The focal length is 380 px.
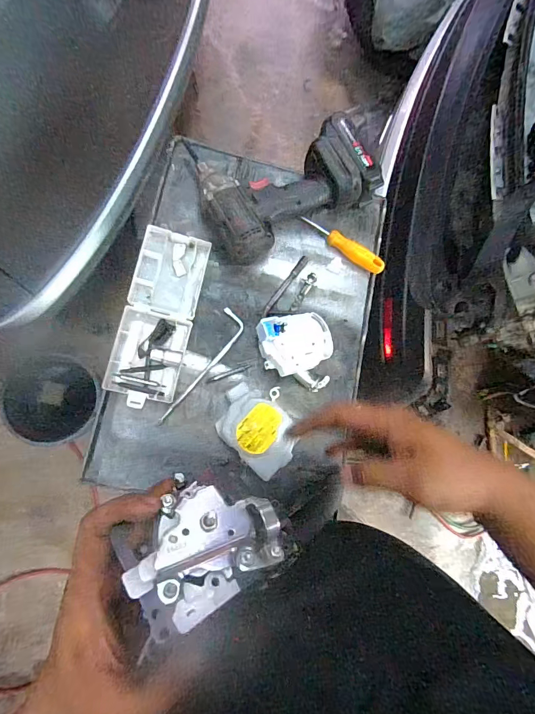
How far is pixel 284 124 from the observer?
162.0cm

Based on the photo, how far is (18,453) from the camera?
1.297m

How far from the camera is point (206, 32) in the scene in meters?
1.612

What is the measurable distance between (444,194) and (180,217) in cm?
78.3

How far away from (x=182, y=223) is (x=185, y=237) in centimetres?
2.8

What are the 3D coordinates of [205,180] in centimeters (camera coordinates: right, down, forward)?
(-8.1, -23.0, 49.6)

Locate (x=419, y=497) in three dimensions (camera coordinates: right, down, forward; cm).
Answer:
(11.3, 10.4, 28.2)

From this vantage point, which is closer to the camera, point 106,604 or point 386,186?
point 106,604

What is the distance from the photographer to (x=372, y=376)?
1.143 meters

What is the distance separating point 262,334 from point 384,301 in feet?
2.236

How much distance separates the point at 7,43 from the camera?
0.807 m

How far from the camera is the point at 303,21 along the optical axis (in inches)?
64.05

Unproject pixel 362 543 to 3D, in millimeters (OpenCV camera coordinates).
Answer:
(104, 203, 414)

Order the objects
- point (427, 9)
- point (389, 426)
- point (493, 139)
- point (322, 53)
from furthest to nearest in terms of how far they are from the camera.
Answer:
point (322, 53), point (427, 9), point (493, 139), point (389, 426)

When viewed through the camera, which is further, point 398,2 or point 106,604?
point 398,2

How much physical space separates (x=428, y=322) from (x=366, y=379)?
26.6 centimetres

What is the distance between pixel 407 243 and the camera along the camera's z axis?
3.289ft

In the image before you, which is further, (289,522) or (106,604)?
(289,522)

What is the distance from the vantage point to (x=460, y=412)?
4.947 feet

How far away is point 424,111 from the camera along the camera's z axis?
1048 millimetres

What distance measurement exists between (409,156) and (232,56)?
109.4cm

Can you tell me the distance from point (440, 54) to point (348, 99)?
630mm

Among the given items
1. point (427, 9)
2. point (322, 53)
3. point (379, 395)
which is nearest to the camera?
point (379, 395)
